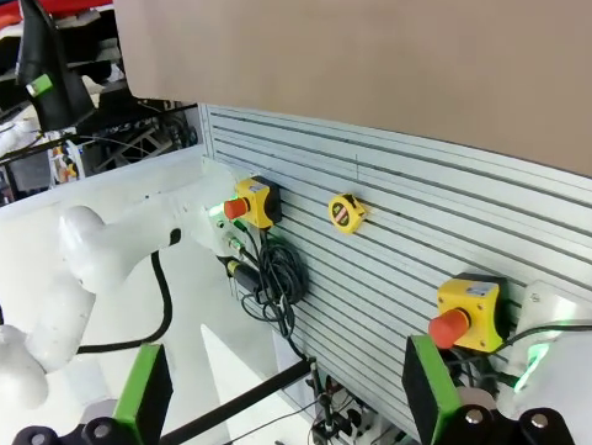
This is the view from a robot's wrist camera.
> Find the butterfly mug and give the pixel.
I can't see the butterfly mug here.
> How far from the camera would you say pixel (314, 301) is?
90.9 cm.
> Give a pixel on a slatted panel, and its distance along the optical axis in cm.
(404, 238), 63.9 cm
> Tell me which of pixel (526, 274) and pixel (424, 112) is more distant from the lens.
Pixel (526, 274) sits farther back.
